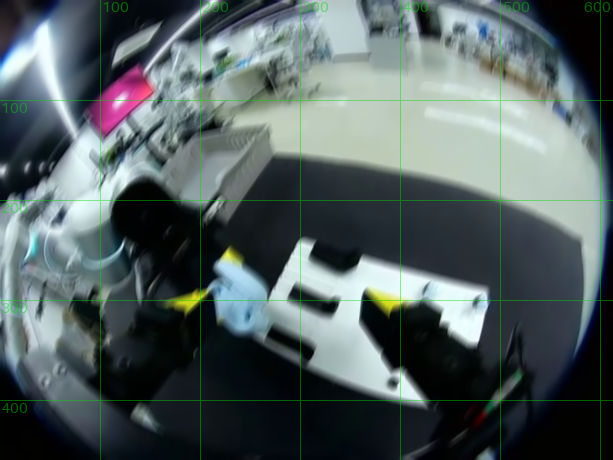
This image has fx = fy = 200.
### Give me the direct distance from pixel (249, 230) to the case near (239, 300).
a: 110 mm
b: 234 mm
b

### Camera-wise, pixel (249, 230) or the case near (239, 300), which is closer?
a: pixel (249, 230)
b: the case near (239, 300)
b

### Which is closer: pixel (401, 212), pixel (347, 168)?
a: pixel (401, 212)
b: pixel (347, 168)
a

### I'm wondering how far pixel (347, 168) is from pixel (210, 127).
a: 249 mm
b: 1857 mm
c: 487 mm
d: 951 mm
b

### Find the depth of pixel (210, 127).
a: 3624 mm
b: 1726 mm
b

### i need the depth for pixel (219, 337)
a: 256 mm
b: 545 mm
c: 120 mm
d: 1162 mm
a

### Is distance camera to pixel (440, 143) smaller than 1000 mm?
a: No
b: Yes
a

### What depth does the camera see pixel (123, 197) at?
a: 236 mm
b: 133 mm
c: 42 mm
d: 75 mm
b

